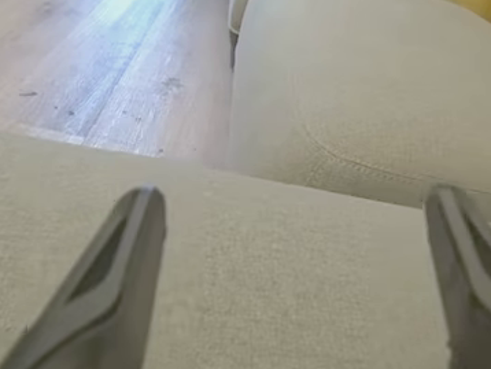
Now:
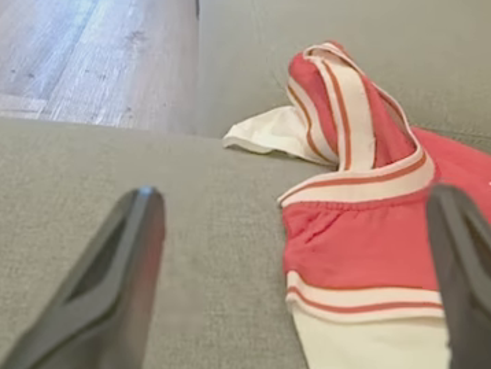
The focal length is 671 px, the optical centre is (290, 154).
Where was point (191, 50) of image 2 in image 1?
[223, 98]
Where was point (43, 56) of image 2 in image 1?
[83, 96]
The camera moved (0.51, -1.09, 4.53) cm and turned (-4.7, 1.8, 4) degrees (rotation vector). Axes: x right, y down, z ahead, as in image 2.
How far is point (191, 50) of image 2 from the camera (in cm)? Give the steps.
Same point in image 1: (223, 98)
Lens distortion: small
Corrected for the turn = (223, 98) rotated by (4.7, -1.8, -4) degrees = (195, 47)
Shift in x = 195 - 191 = 4 px, too small to triangulate
Estimated depth ≈ 155.4 cm
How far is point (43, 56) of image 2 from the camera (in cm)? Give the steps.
Same point in image 1: (83, 96)
Lens distortion: small
Corrected for the turn = (83, 96) rotated by (4.7, -1.8, -4) degrees = (52, 55)
Shift in x = 52 - 43 = 9 px, too small to triangulate
Estimated depth ≈ 134.5 cm
